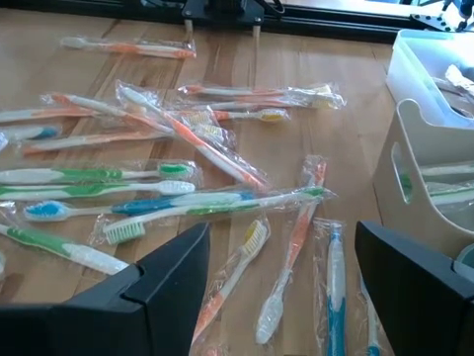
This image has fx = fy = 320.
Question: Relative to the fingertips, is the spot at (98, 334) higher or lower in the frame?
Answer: In the frame, the spot at (98, 334) appears lower than the fingertips.

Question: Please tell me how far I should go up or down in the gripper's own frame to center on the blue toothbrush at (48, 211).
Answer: It's 57 millimetres down.

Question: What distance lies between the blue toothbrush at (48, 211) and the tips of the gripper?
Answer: It measures 226 millimetres.

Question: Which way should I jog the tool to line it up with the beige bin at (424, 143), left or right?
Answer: Should be right.

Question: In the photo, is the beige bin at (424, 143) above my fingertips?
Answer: Yep.

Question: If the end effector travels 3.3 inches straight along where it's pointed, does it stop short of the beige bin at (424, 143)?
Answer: Yep

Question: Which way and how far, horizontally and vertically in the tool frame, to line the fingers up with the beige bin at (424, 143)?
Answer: Move 148 millimetres right and 22 millimetres down.

